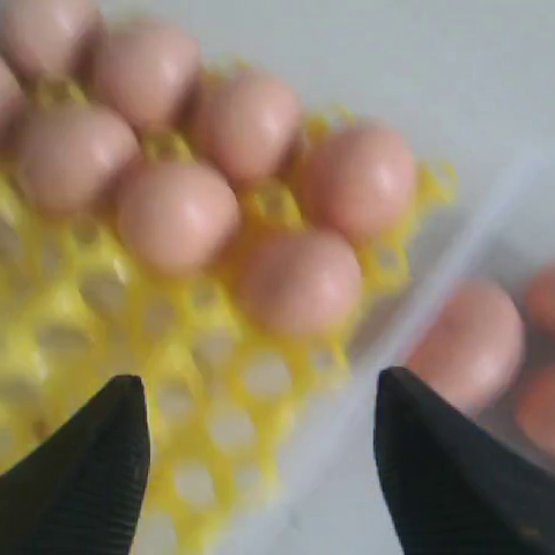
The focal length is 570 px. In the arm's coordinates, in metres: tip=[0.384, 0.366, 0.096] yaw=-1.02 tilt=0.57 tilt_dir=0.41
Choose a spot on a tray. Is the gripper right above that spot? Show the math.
Tray: pixel (0, 347)
Going straight down, the gripper lands at: (232, 399)
Offset right in the image ≈ -0.076 m
Offset up in the image ≈ 0.016 m
Image right, in the arm's axes = (cos(yaw), sin(yaw)) = (cos(-1.02), sin(-1.02)) = (0.523, -0.852)
Image up, in the arm's axes = (-sin(yaw), cos(yaw)) = (0.852, 0.523)
Move = offset right × image right + offset up × image up = -0.076 × (0.523, -0.852) + 0.016 × (0.852, 0.523) = (-0.026, 0.073) m
Target = tip + move = (0.384, 0.366) + (-0.026, 0.073) = (0.358, 0.439) m
Length of the move = √((-0.026)² + 0.073²) = 0.077 m
Lined up (within 0.02 m)? 0.077 ≥ 0.02, so no
